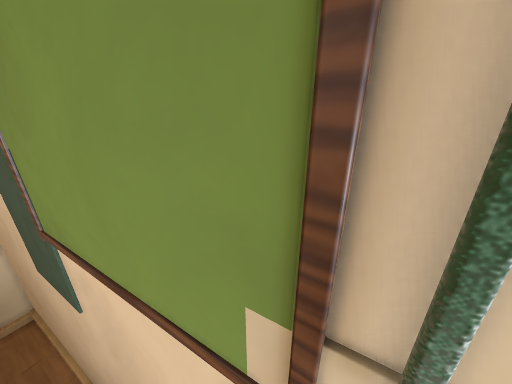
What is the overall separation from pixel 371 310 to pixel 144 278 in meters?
0.415

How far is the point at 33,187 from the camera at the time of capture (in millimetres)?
636

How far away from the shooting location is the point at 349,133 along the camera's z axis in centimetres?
14.2

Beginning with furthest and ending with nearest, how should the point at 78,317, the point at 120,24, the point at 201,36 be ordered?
1. the point at 78,317
2. the point at 120,24
3. the point at 201,36

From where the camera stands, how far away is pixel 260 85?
172mm

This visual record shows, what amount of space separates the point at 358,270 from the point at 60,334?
2.481m

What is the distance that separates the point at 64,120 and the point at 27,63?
13.5 cm

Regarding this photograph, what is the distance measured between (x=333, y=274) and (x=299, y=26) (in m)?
0.203

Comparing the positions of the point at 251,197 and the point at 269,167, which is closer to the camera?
the point at 269,167

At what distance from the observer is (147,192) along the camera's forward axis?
31.2cm

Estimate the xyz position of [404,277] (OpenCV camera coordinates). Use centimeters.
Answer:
(12.7, 7.3, 17.2)

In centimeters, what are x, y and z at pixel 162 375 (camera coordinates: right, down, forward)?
(-27.9, 54.7, 59.9)

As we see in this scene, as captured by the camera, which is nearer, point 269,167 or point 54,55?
point 269,167

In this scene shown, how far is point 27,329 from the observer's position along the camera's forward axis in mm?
2028

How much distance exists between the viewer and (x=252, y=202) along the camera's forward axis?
214 millimetres

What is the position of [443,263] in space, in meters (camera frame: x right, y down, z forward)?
(0.144, 0.055, 0.155)

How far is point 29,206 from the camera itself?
716 mm

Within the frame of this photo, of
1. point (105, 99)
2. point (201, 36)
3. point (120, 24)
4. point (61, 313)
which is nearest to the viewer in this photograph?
point (201, 36)

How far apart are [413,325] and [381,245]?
0.267 feet

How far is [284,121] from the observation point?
17.1 centimetres

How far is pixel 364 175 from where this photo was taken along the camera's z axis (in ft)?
0.536

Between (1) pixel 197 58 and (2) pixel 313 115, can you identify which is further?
(1) pixel 197 58

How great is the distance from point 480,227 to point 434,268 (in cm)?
6.9
